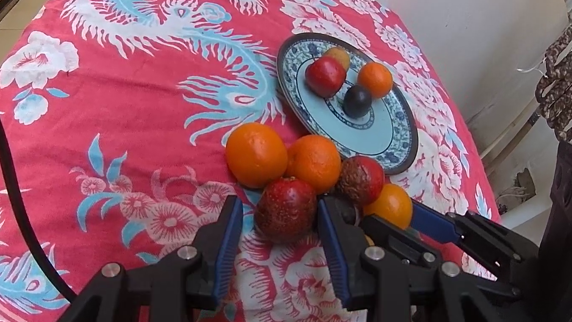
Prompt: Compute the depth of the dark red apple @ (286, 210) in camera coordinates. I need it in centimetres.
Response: 11.3 cm

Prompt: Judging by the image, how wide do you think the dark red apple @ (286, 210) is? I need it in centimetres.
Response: 2.9 cm

